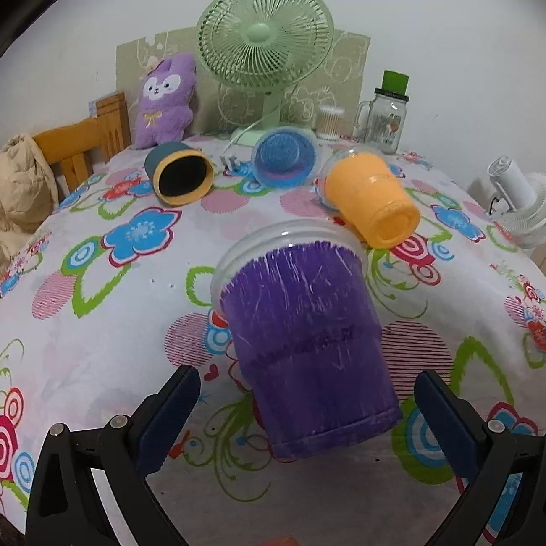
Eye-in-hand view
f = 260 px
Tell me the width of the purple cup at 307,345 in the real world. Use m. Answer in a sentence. The purple cup at 307,345 has a width of 0.055 metres.
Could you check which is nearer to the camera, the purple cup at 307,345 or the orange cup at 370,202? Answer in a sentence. Between the purple cup at 307,345 and the orange cup at 370,202, the one closer to the camera is the purple cup.
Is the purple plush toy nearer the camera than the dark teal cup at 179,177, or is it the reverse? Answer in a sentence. Of the purple plush toy and the dark teal cup at 179,177, the camera is closer to the dark teal cup.
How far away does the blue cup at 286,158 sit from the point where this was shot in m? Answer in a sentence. From the lens, the blue cup at 286,158 is about 0.295 metres away.
